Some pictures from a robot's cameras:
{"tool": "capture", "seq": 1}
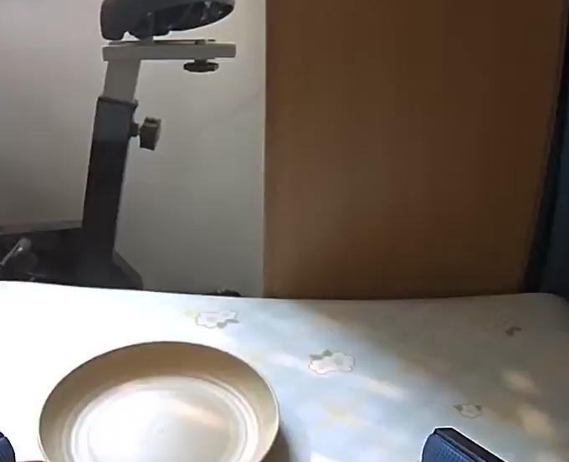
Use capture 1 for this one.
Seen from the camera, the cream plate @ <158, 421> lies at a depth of 495 millimeters.
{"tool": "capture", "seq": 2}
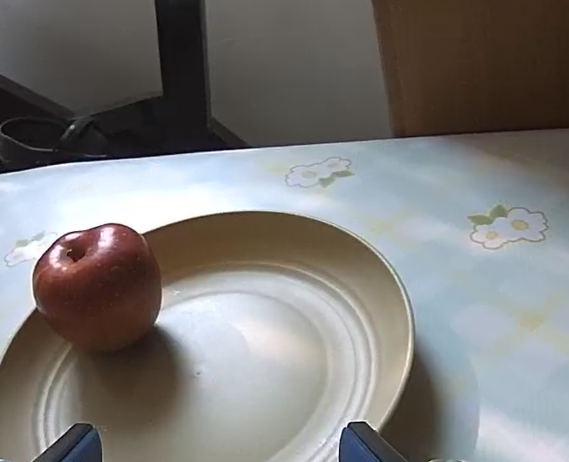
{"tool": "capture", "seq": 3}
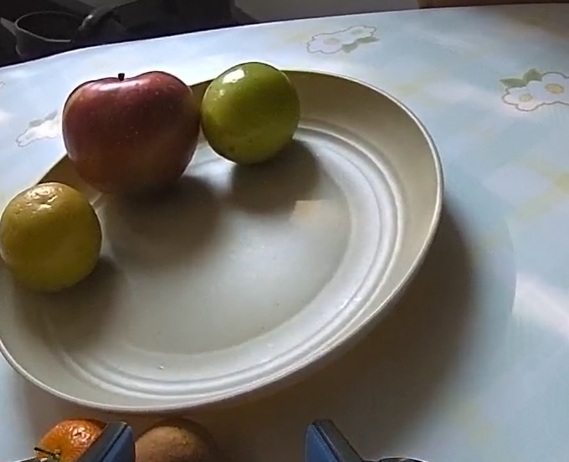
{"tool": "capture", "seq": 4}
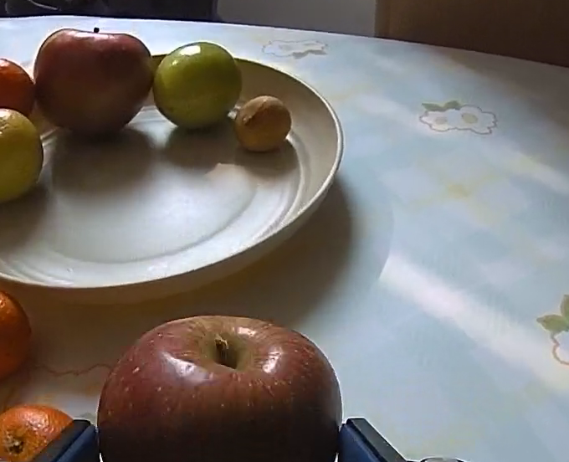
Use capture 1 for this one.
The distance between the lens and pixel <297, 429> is 499 millimeters.
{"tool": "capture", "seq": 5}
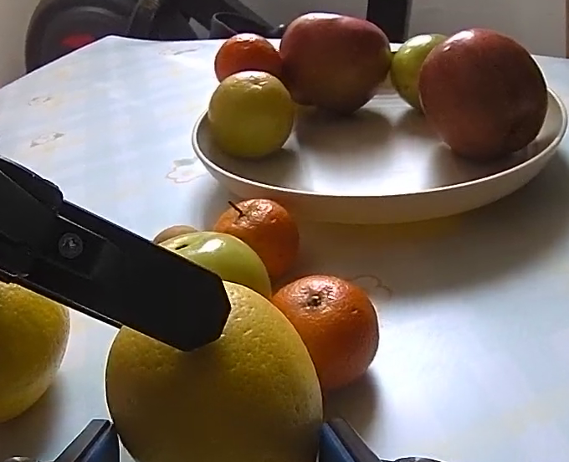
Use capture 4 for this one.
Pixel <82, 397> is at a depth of 214 millimeters.
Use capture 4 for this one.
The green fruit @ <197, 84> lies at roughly 313 millimeters from the camera.
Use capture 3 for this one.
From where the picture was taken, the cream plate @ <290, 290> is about 240 millimeters away.
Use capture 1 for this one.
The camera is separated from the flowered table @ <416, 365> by 580 millimeters.
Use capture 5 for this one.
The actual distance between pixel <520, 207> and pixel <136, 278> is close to 208 millimeters.
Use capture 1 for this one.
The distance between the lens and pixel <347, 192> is 666 millimeters.
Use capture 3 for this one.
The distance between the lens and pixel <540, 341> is 202 millimeters.
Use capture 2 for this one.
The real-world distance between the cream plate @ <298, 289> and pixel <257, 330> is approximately 31 millimeters.
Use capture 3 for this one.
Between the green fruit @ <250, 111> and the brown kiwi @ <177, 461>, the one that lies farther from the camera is the green fruit.
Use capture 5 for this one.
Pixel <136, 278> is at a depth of 126 millimeters.
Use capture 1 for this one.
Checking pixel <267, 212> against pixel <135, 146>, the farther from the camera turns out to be pixel <135, 146>.
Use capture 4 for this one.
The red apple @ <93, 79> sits 302 millimeters from the camera.
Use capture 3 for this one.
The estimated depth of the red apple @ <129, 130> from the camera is 267 millimeters.
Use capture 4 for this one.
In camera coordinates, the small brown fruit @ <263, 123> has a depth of 306 millimeters.
